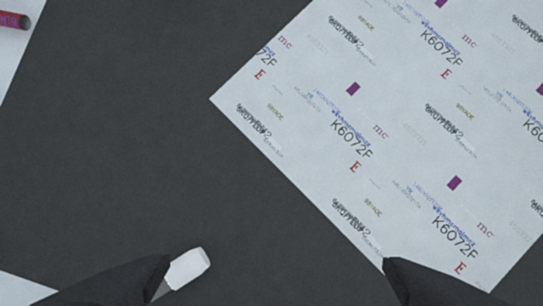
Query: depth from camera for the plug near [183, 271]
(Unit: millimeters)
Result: 186 mm
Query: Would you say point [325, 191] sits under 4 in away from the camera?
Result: No
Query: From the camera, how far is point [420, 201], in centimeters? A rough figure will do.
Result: 20 cm
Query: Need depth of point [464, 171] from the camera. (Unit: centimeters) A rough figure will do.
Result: 20 cm
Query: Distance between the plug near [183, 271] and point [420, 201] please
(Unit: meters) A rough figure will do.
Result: 0.15 m
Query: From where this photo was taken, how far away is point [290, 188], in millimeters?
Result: 203 mm
